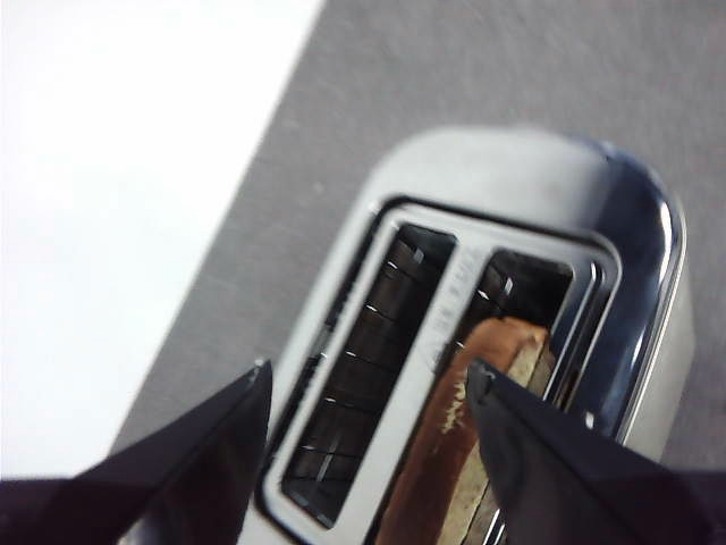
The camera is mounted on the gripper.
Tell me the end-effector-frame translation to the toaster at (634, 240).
Right 10.0 centimetres, up 1.3 centimetres and forward 8.6 centimetres.
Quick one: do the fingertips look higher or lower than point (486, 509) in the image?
Higher.
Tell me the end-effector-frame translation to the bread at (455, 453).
Right 2.4 centimetres, down 3.5 centimetres and forward 2.2 centimetres.
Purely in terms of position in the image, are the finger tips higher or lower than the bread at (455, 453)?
Higher.
